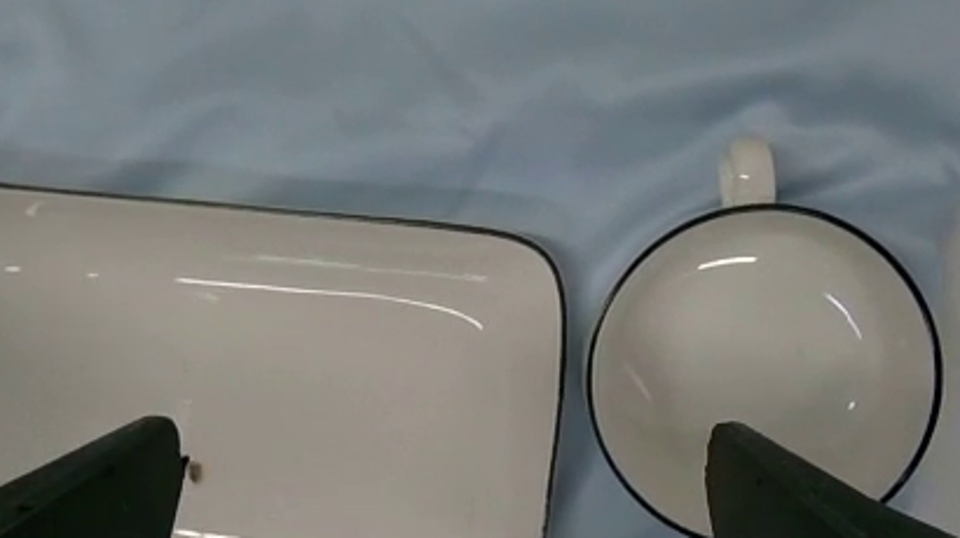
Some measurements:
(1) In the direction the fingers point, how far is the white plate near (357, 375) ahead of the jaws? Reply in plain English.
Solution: Estimated 11.6 centimeters.
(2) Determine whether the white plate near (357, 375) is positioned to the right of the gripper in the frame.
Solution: No
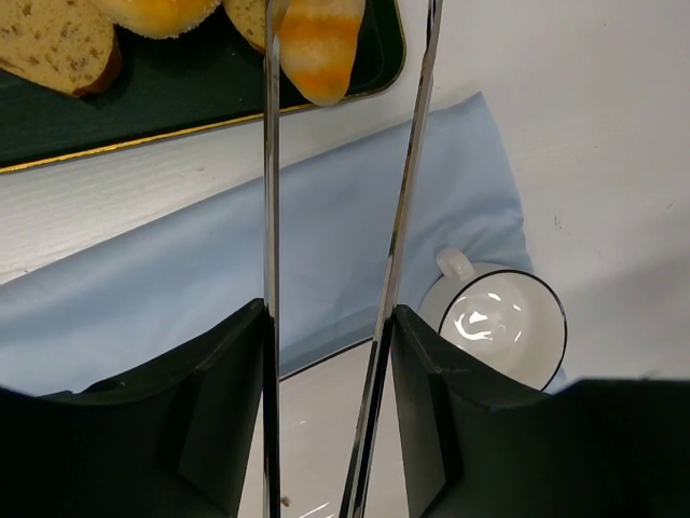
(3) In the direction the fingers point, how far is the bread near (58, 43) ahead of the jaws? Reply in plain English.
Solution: Estimated 17.0 centimeters.
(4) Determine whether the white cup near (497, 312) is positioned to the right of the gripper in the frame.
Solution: Yes
